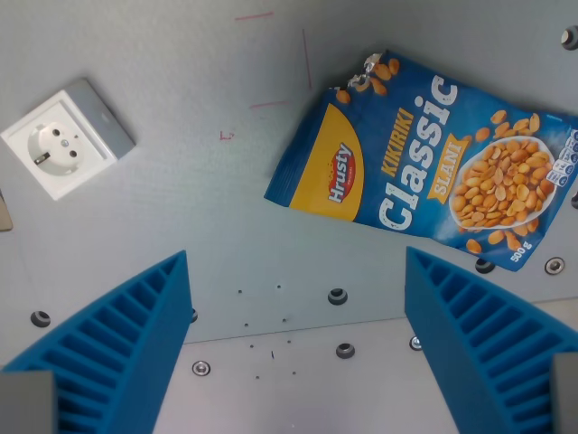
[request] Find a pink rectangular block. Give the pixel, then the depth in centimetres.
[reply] No pink rectangular block in view.
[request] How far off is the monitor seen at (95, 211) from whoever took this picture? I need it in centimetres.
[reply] No monitor visible.
[request] Does this frame include the white wall socket?
[reply] Yes.
[request] Find the distance between point (301, 39) and the camera. I need it in centimetres.
[reply] 41.9 cm.
